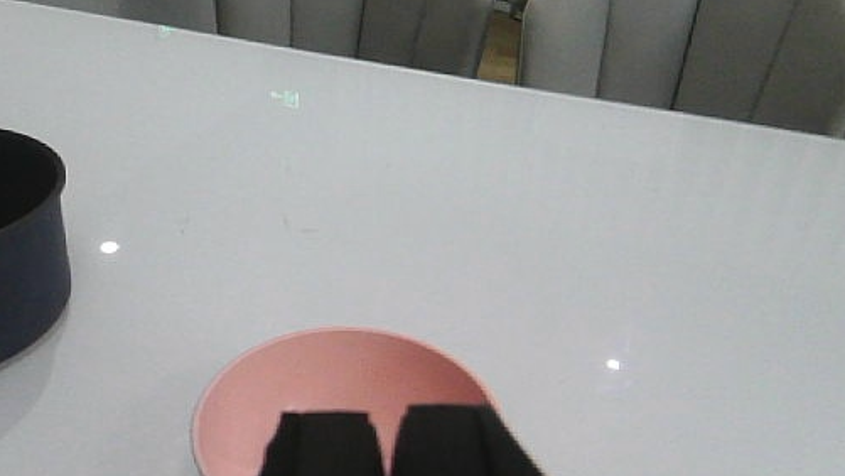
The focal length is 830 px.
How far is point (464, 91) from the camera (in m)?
0.899
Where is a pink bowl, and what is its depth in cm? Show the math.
Position in the image: (324, 392)
Edge pixels: (193, 442), (465, 369)
Size in pixels = sqrt((465 - 193)^2 + (442 - 369)^2) = 282 px
Physical size: about 13.6 cm
Distance = focal length * physical size / size in pixels = 830 * 13.6 / 282 = 40.0 cm
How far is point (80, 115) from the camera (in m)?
0.788
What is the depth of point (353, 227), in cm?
63.2
